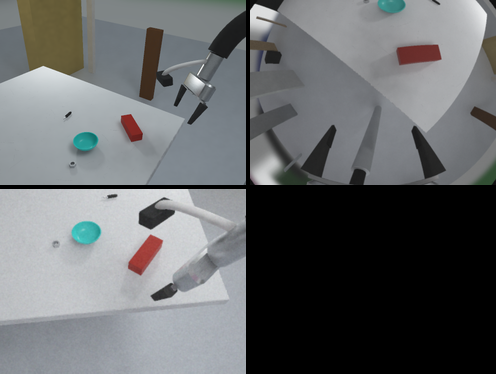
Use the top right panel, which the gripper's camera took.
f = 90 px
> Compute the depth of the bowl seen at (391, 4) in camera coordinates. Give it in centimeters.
Looks like 20.0 cm.
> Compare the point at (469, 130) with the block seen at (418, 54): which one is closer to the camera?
It's the block seen at (418, 54).
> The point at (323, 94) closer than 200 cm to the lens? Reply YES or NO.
YES
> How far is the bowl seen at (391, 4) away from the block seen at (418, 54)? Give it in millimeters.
About 195 mm, straight-line.
